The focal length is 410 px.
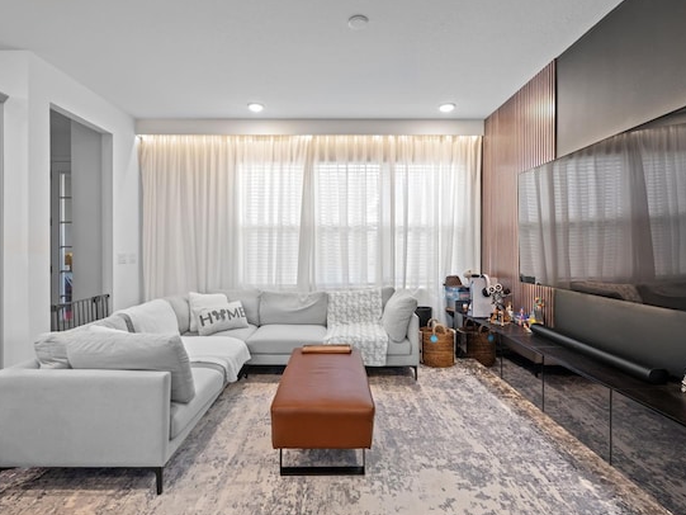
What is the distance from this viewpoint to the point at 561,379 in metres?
2.50

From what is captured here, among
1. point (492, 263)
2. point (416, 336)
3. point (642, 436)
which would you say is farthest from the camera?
point (492, 263)

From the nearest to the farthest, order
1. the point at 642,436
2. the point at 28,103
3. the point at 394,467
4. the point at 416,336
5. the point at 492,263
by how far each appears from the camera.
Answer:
the point at 642,436
the point at 394,467
the point at 28,103
the point at 416,336
the point at 492,263

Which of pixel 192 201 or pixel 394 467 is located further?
pixel 192 201

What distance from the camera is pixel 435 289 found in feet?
15.9

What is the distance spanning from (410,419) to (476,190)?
9.59ft

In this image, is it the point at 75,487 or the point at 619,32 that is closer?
the point at 75,487

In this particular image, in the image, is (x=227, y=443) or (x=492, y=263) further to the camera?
(x=492, y=263)

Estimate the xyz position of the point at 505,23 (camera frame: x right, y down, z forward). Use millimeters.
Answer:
(1049, -1514, 2651)

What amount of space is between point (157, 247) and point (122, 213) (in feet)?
1.86

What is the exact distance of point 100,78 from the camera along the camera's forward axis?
138 inches

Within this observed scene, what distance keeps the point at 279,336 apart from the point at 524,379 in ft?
6.92

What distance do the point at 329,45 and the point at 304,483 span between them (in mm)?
2787

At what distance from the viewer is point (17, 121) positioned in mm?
3009

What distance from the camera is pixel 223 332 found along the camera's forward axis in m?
4.04

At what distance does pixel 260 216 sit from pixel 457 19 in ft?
9.72

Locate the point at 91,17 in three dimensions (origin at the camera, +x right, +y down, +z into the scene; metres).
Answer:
(-1.59, -1.52, 2.56)

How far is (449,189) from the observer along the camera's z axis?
485 cm

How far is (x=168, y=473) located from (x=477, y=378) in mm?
2723

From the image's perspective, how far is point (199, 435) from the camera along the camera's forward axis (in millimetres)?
2664

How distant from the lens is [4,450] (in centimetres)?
197

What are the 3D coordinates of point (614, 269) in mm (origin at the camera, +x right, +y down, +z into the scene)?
(1536, 68, 2347)

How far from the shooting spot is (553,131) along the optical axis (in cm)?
330
